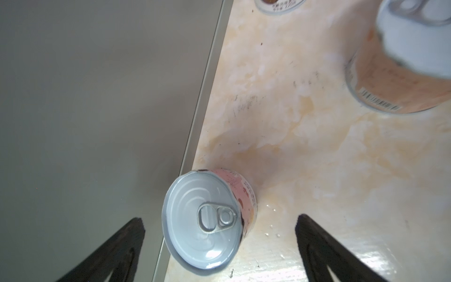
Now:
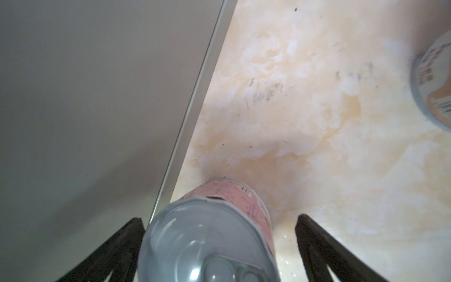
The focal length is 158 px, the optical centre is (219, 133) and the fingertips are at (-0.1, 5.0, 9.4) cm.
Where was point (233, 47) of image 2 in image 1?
[222, 76]
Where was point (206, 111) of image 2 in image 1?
[207, 123]
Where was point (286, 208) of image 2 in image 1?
[268, 185]
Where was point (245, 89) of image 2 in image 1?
[232, 103]
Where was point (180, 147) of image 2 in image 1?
[190, 150]
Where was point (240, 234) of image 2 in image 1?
[220, 187]
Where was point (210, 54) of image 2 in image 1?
[205, 82]
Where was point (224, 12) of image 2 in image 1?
[213, 54]
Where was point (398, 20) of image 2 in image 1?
[332, 39]
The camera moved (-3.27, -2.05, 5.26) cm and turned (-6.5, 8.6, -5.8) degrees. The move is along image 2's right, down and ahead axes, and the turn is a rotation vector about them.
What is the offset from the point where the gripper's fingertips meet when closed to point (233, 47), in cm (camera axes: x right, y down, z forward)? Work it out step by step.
Match in image 1: (222, 76)
Lens distortion: small
Corrected for the turn = (222, 76) rotated by (6.5, -8.6, 5.8) degrees = (205, 54)
Parallax in x = 205 − 233 = -28 px
Pixels from centre = 205 − 219 = -14 px
Depth = (focal length × move right − pixels from centre × move ahead) / parallax = (158 × (-3.27) − (-14) × 5.26) / (-28) = (-516.66 − (-73.64)) / (-28) = -443.02 / (-28) = 15.8 cm
Right of the camera ≈ 1.4 cm
Down from the camera ≈ -8.1 cm
From the fingertips = (right, down, depth) − fingertips = (1.4, -8.1, 15.8) − (-0.1, 5.0, 9.4) = (1.5, -13.1, 6.4) cm
Between the fingers? no
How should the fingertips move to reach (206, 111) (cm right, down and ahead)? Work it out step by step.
Match in image 1: (207, 123)
Lens distortion: small
Corrected for the turn = (207, 123) rotated by (6.5, -8.6, 5.8) degrees = (184, 102)
Parallax in x = 184 − 206 = -22 px
Pixels from centre = 184 − 219 = -35 px
Depth = (focal length × move right − pixels from centre × move ahead) / parallax = (158 × (-3.27) − (-35) × 5.26) / (-22) = (-516.66 − (-184.1)) / (-22) = -332.56 / (-22) = 15.1 cm
Right of the camera = (x − centre x) × depth / focal length = (206 − 219) × 15.1 / 158 = -1.2 cm
Down from the camera = (y − centre y) × depth / focal length = (111 − 133) × 15.1 / 158 = -2.1 cm
From the fingertips = (right, down, depth) − fingertips = (-1.2, -2.1, 15.1) − (-0.1, 5.0, 9.4) = (-1.1, -7.1, 5.7) cm
Between the fingers? no
